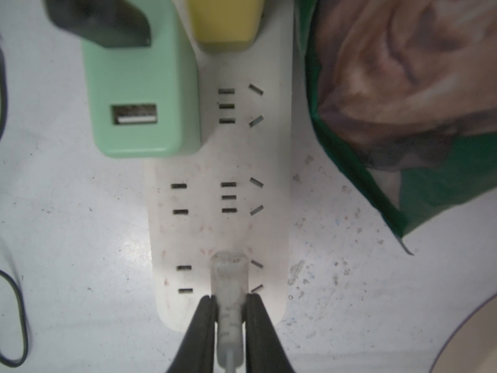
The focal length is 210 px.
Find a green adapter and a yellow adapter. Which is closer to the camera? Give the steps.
Green adapter: at (140, 96), depth ~ 5.6 cm
Yellow adapter: at (225, 23), depth ~ 7.7 cm
Compare the depths: 5.6 < 7.7
Closer to the camera: green adapter
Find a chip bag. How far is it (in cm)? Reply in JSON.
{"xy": [424, 96], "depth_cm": 5.7}
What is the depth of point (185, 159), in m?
0.104
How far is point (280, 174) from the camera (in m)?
0.107
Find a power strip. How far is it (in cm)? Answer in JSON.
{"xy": [199, 232], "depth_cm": 11.0}
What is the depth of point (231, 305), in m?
0.085
